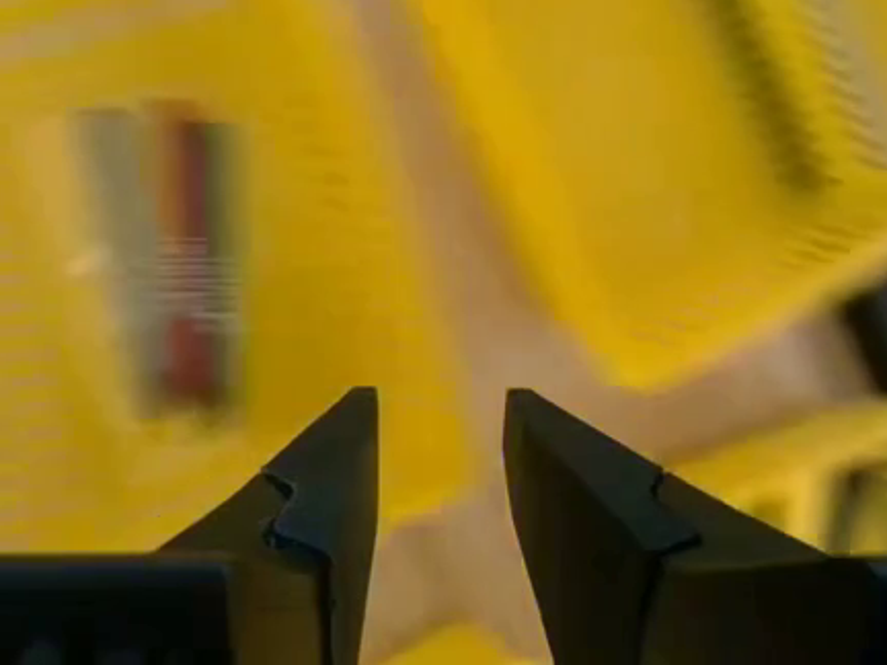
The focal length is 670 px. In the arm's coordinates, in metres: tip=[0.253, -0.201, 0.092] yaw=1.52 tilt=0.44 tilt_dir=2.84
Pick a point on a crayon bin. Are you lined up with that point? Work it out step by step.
Crayon bin: pixel (42, 253)
Going straight down, the gripper lands at: (386, 382)
Gap right in the picture ≈ -0.099 m
Gap up in the picture ≈ 0.036 m
Picture right, in the arm's axes = (cos(yaw), sin(yaw)) = (cos(1.52), sin(1.52)) = (0.051, 0.999)
Picture up, in the arm's axes = (-sin(yaw), cos(yaw)) = (-0.999, 0.051)
Move = gap right × picture right + gap up × picture up = -0.099 × (0.051, 0.999) + 0.036 × (-0.999, 0.051) = (-0.041, -0.097) m
Target = tip + move = (0.253, -0.201) + (-0.041, -0.097) = (0.212, -0.298) m
Distance to move = √((-0.041)² + (-0.097)²) = 0.105 m
Lined up (within 0.02 m)? 0.105 ≥ 0.02, so no
